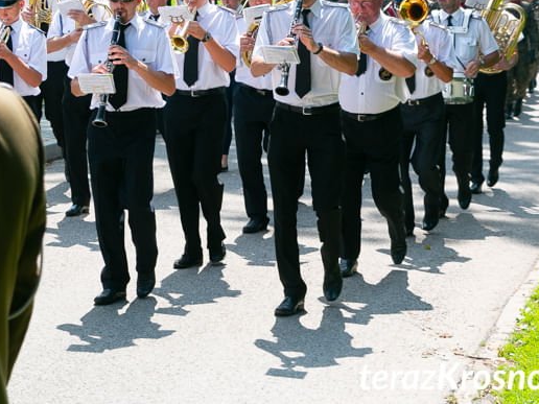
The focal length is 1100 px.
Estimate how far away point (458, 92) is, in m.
10.609
